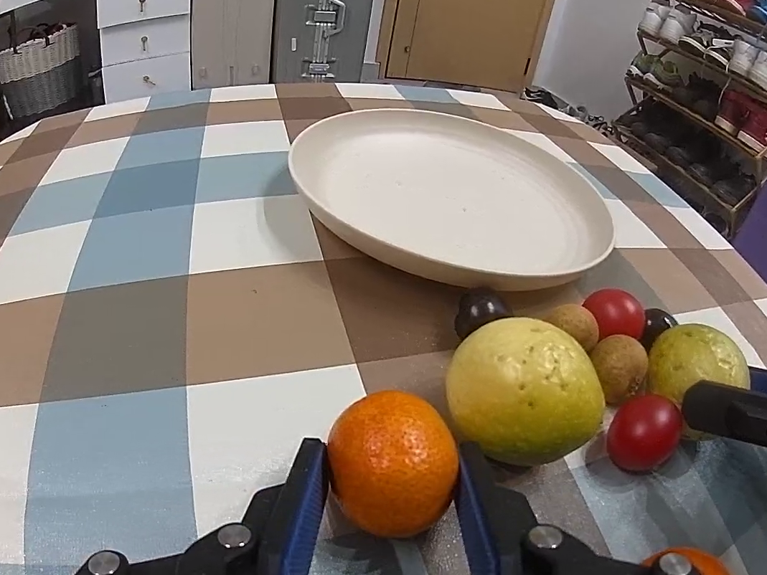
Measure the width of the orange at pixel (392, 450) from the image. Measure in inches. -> Approx. 1.3 inches.
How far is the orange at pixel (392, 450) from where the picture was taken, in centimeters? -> Approx. 10.3 centimeters.
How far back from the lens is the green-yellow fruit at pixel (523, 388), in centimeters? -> Approx. 12.1 centimeters.
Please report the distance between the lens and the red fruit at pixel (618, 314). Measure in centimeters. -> Approx. 17.9 centimeters.
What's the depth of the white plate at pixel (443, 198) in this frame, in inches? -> Approx. 10.4 inches.
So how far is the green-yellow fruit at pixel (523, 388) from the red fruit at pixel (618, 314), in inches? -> Approx. 3.6 inches.
